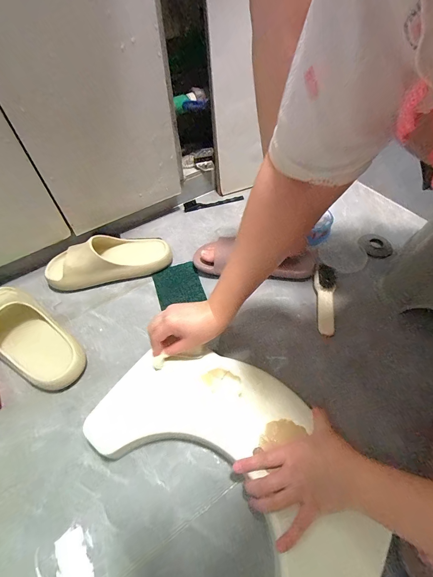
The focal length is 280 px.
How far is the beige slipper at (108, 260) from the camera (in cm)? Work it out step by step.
Opposite edges: (44, 272), (169, 246)
True span parallel to the image plane ≈ 28.0 cm
Span in the image = √((169 - 44)² + (272 - 246)²) = 128 px
Depth = focal length · true span / span in the image = 280 · 28.0 / 128 = 61.2 cm
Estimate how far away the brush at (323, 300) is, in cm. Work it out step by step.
Opposite edges: (324, 263), (324, 336)
True span parallel to the image plane ≈ 15.2 cm
Span in the image = 336 - 263 = 73 px
Depth = focal length · true span / span in the image = 280 · 15.2 / 73 = 58.3 cm
